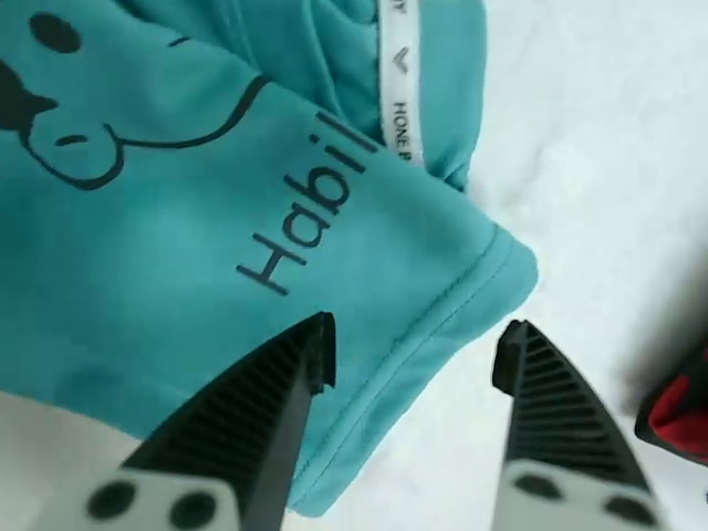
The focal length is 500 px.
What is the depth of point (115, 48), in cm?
14.1
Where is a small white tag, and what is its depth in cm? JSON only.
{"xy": [399, 16], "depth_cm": 13.3}
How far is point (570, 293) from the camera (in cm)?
17.9
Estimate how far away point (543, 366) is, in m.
0.107
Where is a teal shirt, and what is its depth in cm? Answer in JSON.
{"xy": [190, 209], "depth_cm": 15.5}
